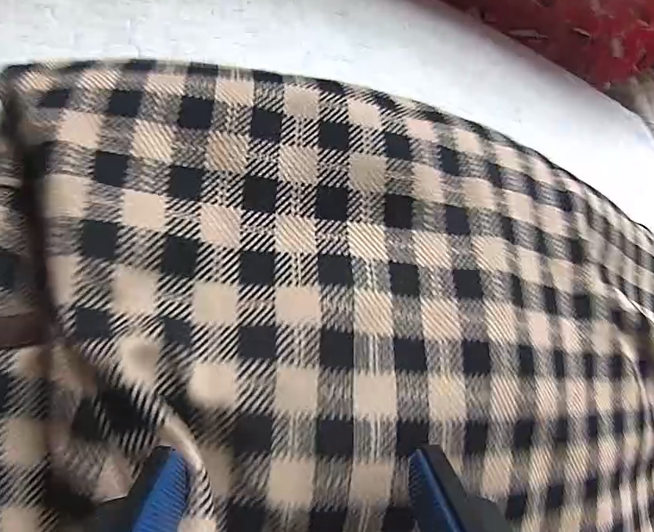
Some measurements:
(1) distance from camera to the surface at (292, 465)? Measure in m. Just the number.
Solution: 0.146
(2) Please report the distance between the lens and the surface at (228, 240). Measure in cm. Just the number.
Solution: 17.4
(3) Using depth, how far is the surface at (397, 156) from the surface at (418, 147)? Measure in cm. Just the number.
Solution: 1.6
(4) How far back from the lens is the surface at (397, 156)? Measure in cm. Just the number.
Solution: 21.8
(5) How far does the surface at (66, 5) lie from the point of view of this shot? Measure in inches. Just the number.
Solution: 9.4
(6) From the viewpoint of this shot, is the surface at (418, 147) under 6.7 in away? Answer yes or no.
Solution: No
